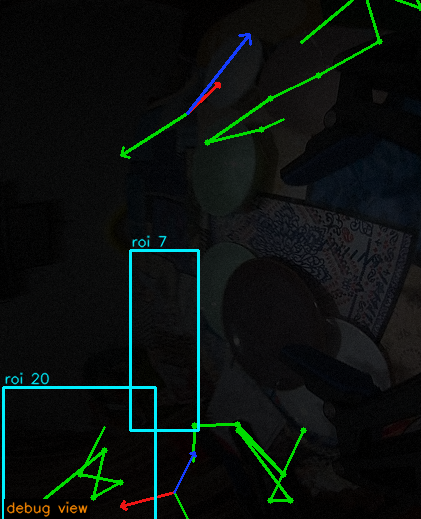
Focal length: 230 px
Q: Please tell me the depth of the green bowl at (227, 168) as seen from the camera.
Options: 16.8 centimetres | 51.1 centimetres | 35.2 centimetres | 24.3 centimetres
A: 35.2 centimetres
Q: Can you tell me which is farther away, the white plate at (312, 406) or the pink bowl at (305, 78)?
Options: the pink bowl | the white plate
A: the white plate
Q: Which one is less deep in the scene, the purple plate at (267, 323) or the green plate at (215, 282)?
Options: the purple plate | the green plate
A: the purple plate
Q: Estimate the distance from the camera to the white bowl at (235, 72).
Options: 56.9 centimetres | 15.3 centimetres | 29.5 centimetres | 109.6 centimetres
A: 29.5 centimetres
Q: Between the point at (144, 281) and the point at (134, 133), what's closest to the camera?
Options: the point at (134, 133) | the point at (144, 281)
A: the point at (144, 281)
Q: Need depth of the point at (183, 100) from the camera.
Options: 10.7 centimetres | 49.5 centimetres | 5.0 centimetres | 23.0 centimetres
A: 49.5 centimetres
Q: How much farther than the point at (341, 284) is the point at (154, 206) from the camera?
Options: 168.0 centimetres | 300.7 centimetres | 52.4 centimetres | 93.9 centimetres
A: 52.4 centimetres
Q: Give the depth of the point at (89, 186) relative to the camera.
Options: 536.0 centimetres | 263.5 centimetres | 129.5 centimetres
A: 129.5 centimetres
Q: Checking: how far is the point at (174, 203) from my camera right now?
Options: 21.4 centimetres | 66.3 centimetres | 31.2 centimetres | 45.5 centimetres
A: 66.3 centimetres
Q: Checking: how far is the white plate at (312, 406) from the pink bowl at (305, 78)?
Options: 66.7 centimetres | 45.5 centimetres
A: 45.5 centimetres
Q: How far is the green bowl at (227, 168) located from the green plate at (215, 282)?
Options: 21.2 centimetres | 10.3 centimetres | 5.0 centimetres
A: 21.2 centimetres
